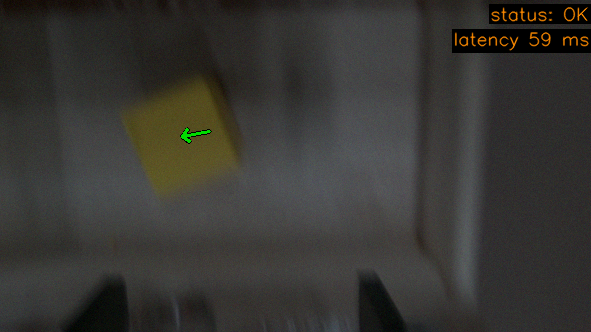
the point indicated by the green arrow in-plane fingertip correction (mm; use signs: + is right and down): [-39, -54]
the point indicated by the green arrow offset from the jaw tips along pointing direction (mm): 75
